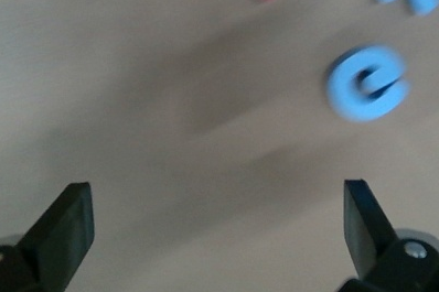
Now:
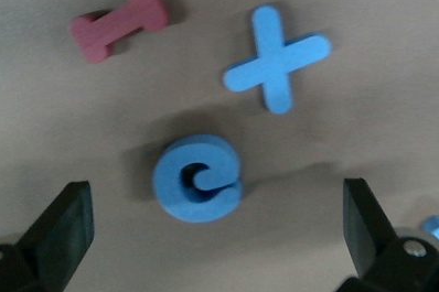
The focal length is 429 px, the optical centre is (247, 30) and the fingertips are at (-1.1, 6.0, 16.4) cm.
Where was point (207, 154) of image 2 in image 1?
[374, 58]
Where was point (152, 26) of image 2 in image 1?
out of view
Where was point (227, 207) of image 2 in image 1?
[396, 99]
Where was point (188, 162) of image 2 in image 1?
[360, 67]
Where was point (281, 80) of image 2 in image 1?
out of view
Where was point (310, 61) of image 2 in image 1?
out of view
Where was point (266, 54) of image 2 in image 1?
out of view
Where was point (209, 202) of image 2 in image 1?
[380, 98]
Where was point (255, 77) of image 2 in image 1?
out of view
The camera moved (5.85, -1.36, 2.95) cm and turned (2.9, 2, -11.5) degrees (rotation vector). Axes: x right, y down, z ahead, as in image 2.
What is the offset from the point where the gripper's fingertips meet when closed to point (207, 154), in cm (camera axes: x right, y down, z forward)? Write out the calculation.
In image 1: (374, 58)
Lens distortion: small
Without the rotation = (374, 58) rotated by (-2.9, -2, 11.5) degrees = (348, 103)
Shift in x = 348 - 207 = 141 px
Pixels from centre = 348 - 247 = 101 px
Depth = (focal length · move right - pixels from centre · move ahead) / shift = (429 · 5.85 - 101 · 2.95) / 141 = (2509.65 - 297.95) / 141 = 2211.7 / 141 = 15.7 cm
Right of the camera = (x - centre x) · depth / focal length = (207 - 247) · 15.7 / 429 = -1.5 cm
Down from the camera = (y - centre y) · depth / focal length = (154 - 30) · 15.7 / 429 = 4.5 cm
From the fingertips = (right, down, depth) - fingertips = (-1.5, 4.5, 15.7) - (-1.1, 6.0, 16.4) = (-0.4, -1.5, -0.7) cm
Would the fingertips close on that exact spot? maybe
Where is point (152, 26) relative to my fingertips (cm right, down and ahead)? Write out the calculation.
In image 1: out of view, so can't triangulate
Depth ≈ 14.4 cm
Right of the camera = (x - centre x) · depth / focal length = (152 - 247) · 14.4 / 429 = -3.2 cm
Down from the camera = (y - centre y) · depth / focal length = (26 - 30) · 14.4 / 429 = -0.1 cm
From the fingertips = (right, down, depth) - fingertips = (-3.2, -0.1, 14.4) - (-1.1, 6.0, 16.4) = (-2.1, -6.1, -2.0) cm
Would the fingertips close on that exact spot? no
